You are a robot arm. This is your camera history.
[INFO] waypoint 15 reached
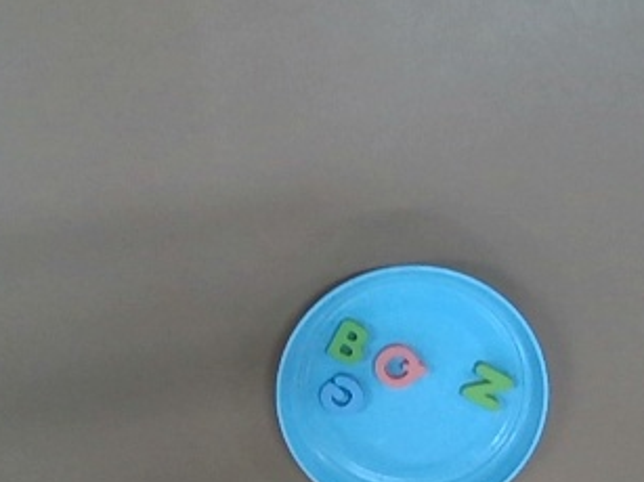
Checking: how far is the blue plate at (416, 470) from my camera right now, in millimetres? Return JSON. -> {"value_mm": 609}
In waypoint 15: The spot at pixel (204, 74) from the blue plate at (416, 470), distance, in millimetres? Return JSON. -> {"value_mm": 329}
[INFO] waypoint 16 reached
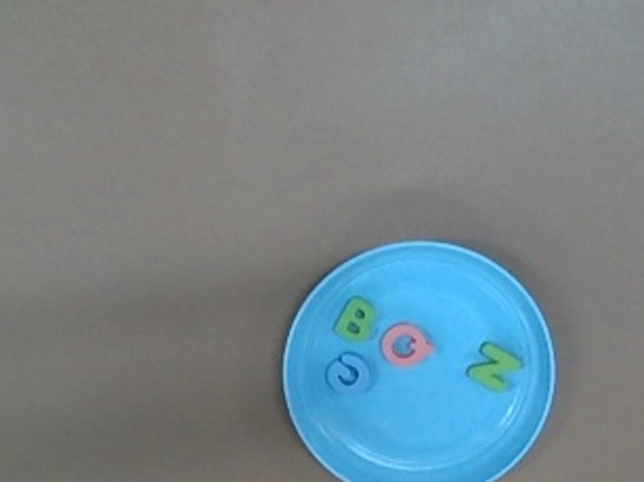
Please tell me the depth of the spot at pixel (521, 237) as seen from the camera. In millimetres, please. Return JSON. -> {"value_mm": 586}
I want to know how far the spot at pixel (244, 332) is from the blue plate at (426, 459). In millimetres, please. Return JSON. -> {"value_mm": 169}
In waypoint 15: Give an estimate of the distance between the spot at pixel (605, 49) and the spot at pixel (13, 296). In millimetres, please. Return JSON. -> {"value_mm": 456}
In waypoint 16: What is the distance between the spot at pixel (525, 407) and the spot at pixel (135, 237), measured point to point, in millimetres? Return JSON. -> {"value_mm": 315}
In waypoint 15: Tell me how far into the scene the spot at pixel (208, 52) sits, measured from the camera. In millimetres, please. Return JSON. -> {"value_mm": 568}
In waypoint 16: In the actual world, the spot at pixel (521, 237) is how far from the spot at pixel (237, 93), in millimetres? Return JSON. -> {"value_mm": 229}
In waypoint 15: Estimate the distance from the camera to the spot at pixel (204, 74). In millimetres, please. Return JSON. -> {"value_mm": 571}
